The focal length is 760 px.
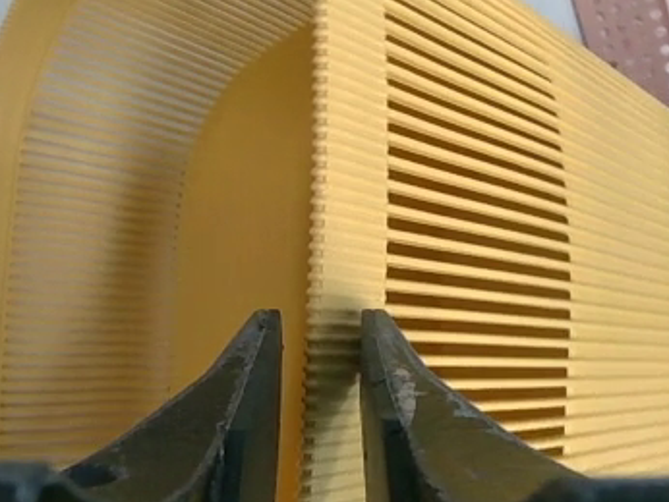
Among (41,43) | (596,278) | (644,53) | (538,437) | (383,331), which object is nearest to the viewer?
(383,331)

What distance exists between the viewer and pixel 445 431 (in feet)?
0.290

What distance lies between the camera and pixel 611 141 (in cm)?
24.0

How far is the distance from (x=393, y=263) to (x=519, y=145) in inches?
2.40

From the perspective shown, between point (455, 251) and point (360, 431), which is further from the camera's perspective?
point (455, 251)

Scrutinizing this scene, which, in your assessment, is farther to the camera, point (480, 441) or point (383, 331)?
point (383, 331)

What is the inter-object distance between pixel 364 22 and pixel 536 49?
82 mm

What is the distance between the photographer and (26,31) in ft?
0.849

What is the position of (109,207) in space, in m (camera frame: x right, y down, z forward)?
(-0.086, -0.017, 0.286)

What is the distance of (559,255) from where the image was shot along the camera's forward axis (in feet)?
0.667

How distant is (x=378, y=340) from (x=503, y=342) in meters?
0.069

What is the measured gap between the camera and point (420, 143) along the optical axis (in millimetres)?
165

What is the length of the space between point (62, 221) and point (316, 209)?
0.550 feet

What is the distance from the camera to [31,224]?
0.272m

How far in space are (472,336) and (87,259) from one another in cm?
16.5

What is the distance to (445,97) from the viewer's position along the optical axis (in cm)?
17.6

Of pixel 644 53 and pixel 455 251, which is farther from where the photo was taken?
pixel 644 53

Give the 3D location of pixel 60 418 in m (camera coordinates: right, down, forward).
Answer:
(-0.100, 0.061, 0.276)

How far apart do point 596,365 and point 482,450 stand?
0.144 m

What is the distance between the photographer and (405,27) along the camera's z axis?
0.564ft

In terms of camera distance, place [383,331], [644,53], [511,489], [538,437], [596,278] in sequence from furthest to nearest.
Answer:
[644,53], [596,278], [538,437], [383,331], [511,489]

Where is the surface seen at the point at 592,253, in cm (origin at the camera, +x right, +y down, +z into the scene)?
(7.4, 0.1, 21.7)

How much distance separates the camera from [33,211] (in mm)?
273
